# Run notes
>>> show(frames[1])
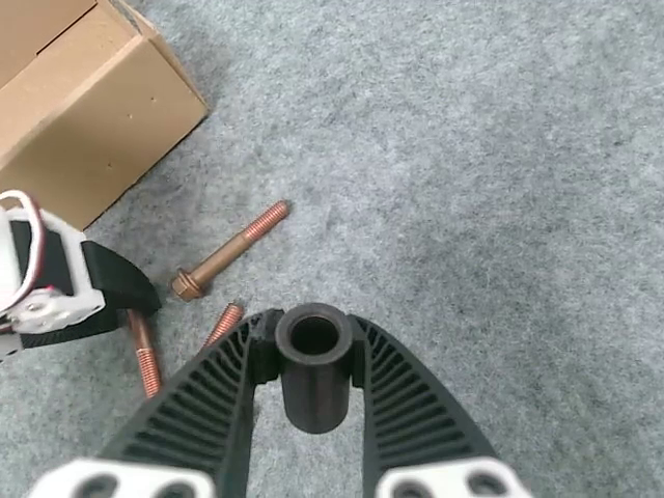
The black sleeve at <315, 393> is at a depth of 4.5 in.
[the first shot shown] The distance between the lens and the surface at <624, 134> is 9.1 in.
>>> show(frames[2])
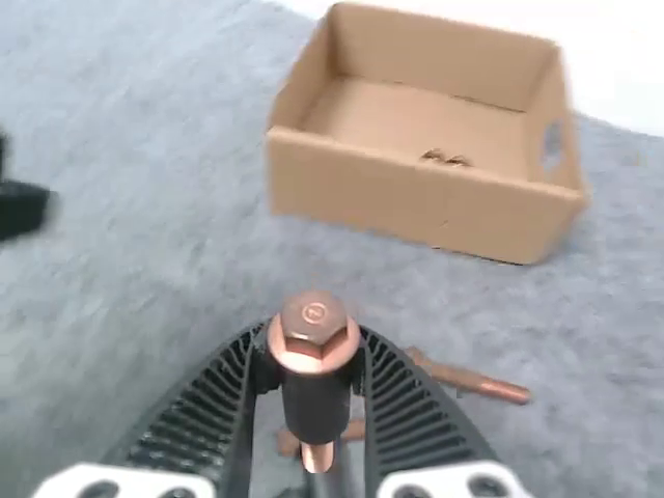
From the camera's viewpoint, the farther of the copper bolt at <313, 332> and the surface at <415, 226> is the surface at <415, 226>.
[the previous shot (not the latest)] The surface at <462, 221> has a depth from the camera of 9.3 in.
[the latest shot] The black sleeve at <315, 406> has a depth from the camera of 4.5 in.
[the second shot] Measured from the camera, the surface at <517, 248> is 11.8 in away.
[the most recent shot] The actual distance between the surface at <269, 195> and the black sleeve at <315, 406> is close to 9.4 in.
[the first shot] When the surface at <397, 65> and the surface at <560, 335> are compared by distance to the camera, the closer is the surface at <560, 335>.
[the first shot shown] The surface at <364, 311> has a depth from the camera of 9.2 in.
